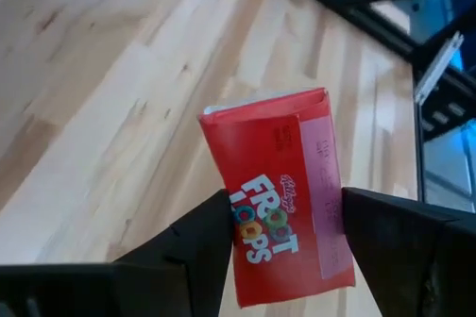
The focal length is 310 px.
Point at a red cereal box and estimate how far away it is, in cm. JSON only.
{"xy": [269, 136], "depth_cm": 9.7}
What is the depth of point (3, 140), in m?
0.28
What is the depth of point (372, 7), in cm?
67.9
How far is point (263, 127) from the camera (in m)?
0.10
